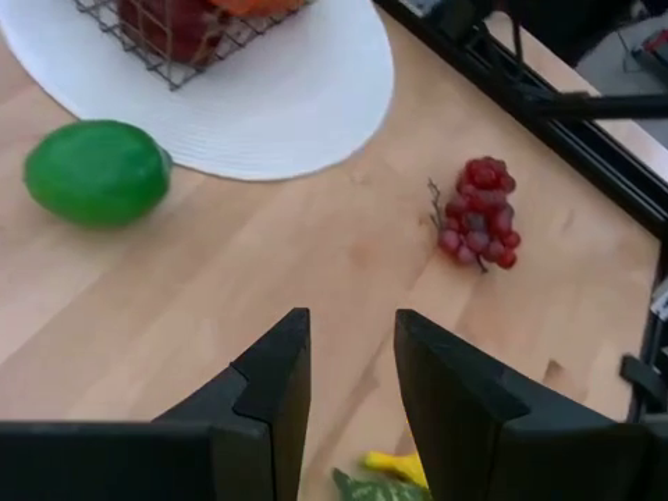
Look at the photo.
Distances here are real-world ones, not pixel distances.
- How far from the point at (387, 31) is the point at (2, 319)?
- 47.1 centimeters
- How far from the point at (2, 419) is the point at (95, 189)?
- 13.9 centimeters
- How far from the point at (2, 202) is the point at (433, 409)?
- 31.7 centimeters
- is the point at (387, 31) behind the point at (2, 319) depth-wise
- Yep
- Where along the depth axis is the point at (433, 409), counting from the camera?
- 8.1 centimeters
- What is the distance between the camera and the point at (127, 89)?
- 35.3 centimeters
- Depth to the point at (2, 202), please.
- 28.3 centimeters
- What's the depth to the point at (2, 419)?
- 23.8 centimeters
